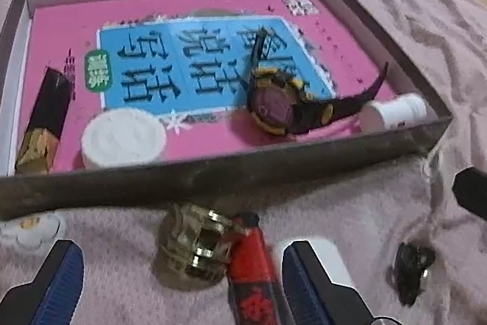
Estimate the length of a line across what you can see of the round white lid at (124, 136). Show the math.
True span ≈ 4.9 cm
Edge pixels: (81, 141), (165, 133)
Span in the image = √((165 - 81)² + (141 - 133)²) = 84 px
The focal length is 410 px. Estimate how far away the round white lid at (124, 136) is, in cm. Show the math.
Depth = focal length × true span / span in the image = 410 × 4.9 / 84 = 23.9 cm
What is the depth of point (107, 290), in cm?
19.7
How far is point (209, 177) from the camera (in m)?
0.222
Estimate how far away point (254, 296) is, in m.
0.195
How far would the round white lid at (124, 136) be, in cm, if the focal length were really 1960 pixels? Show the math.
Depth = focal length × true span / span in the image = 1960 × 4.9 / 84 = 114.3 cm
